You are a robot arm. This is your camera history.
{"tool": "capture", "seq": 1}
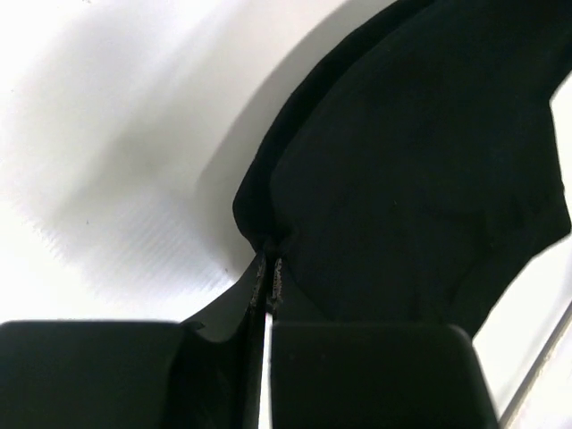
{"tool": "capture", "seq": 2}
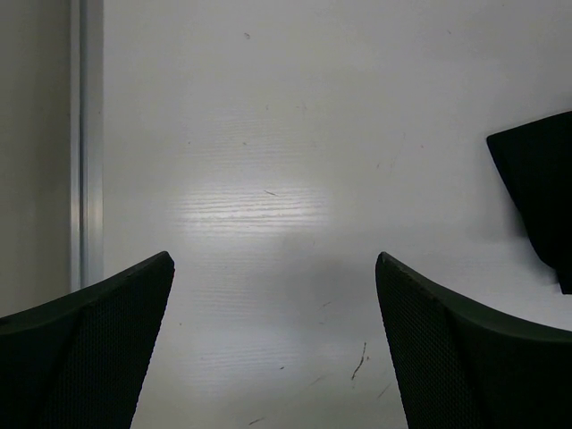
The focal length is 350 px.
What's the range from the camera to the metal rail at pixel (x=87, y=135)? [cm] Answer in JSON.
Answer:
{"answer_cm": 36.7}
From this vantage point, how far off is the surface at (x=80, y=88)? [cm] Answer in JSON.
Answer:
{"answer_cm": 37.1}
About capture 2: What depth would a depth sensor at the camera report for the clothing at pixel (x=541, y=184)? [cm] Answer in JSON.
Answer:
{"answer_cm": 35.1}
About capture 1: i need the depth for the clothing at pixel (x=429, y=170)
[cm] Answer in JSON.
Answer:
{"answer_cm": 27.5}
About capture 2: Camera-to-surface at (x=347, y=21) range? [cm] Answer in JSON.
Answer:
{"answer_cm": 36.9}
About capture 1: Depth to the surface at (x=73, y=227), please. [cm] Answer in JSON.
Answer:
{"answer_cm": 17.4}
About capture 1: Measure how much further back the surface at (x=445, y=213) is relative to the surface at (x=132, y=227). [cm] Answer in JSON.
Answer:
{"answer_cm": 10.7}
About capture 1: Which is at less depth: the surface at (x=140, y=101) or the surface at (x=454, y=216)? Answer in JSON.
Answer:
{"answer": "surface at (x=140, y=101)"}
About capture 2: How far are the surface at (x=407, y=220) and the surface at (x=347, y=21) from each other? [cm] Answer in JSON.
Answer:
{"answer_cm": 21.9}
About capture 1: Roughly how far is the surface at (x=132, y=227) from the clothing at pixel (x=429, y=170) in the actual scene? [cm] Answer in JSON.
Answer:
{"answer_cm": 21.8}
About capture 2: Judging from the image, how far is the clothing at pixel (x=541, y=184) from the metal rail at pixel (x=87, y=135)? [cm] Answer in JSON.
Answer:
{"answer_cm": 47.1}
